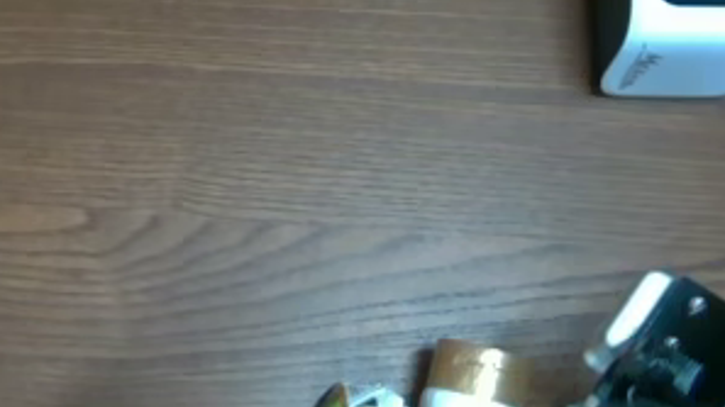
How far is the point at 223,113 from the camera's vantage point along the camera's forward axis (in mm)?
454

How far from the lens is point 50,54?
45.1 cm

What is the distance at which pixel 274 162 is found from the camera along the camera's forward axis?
449 mm

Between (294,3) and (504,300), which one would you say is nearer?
(504,300)

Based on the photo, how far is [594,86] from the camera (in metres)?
0.489

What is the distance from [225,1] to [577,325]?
274mm

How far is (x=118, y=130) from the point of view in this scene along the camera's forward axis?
443 mm

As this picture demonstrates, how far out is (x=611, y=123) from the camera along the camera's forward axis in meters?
0.483

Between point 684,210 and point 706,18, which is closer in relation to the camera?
point 706,18

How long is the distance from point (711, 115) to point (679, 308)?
8.49 inches

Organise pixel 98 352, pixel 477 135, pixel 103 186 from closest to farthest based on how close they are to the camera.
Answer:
pixel 98 352, pixel 103 186, pixel 477 135

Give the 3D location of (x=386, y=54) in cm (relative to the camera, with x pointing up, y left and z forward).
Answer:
(8.6, -1.2, 47.8)

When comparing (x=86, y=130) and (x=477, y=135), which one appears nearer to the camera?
(x=86, y=130)

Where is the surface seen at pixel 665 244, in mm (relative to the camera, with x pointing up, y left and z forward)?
(-24, -167, 465)

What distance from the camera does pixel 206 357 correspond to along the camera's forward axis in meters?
0.411

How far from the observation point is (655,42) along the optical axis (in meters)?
0.438

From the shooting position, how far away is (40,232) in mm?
419

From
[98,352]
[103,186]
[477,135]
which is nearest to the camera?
[98,352]

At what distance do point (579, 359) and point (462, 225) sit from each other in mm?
96

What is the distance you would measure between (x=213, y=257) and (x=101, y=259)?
6.1cm

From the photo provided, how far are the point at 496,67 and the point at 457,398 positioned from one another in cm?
20.5

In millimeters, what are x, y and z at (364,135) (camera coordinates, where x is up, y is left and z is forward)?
(38, 0, 461)

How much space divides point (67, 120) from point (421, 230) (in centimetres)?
21.0
